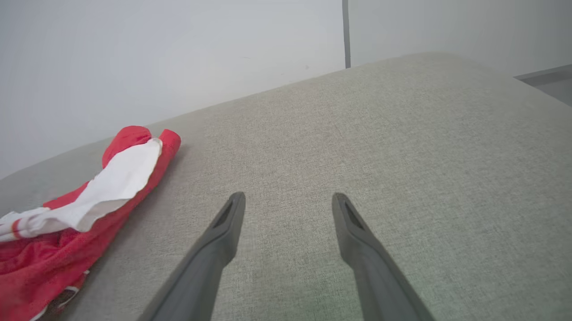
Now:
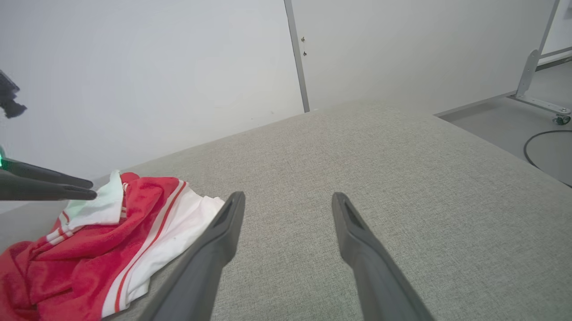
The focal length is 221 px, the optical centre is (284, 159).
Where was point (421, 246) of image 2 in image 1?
[522, 251]
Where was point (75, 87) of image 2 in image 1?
[95, 31]
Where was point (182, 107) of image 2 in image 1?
[208, 57]
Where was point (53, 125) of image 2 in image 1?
[77, 75]
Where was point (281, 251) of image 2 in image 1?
[332, 237]
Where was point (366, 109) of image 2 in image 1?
[430, 65]
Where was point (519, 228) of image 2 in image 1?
out of view
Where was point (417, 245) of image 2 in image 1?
[516, 250]
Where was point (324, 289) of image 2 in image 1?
hidden
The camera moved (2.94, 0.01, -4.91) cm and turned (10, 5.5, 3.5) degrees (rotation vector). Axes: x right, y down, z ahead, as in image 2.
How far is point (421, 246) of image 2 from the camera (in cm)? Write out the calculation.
Same point in image 1: (522, 251)
Lens distortion: too large to triangulate
Depth ≈ 18.8 cm
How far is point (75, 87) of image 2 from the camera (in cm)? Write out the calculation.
Same point in image 1: (95, 31)
Lens distortion: too large to triangulate
Depth ≈ 51.1 cm
